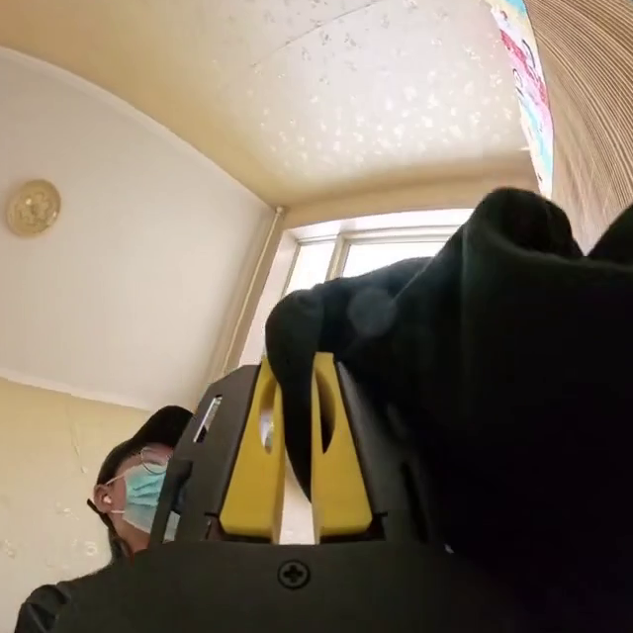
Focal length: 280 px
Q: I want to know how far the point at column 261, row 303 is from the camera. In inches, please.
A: Depth: 111.4 in.
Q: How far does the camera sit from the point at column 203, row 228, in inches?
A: Roughly 98.0 in.
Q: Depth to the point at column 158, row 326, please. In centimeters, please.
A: Maybe 224.8 cm.
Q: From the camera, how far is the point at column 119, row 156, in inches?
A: About 70.8 in.
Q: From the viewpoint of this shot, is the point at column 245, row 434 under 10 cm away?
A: yes
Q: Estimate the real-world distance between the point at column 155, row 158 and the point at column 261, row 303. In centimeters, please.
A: Best guess: 174.8 cm.
